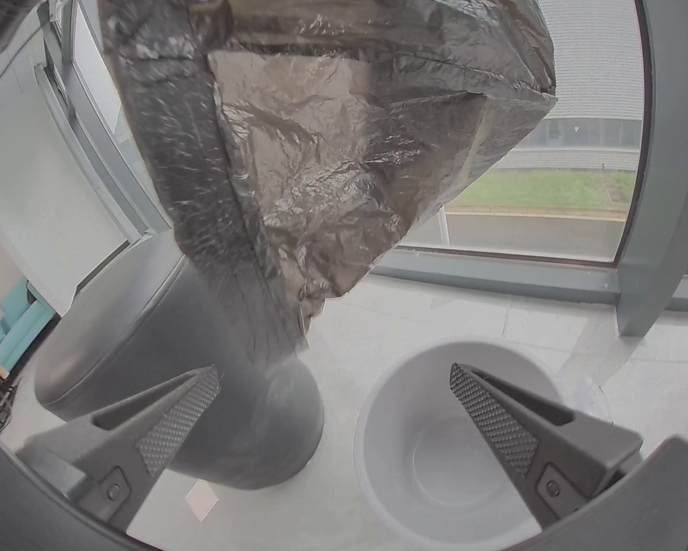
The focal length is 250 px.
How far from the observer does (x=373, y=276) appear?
0.76m

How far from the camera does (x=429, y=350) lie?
0.961ft

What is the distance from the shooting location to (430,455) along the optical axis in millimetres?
376

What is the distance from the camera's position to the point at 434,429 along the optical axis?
1.313 feet

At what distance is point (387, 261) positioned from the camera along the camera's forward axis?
2.359 feet

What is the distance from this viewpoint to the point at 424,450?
385 mm

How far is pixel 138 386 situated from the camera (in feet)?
0.60

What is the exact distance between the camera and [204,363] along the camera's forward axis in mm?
232

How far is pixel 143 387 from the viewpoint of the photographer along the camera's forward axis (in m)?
0.19
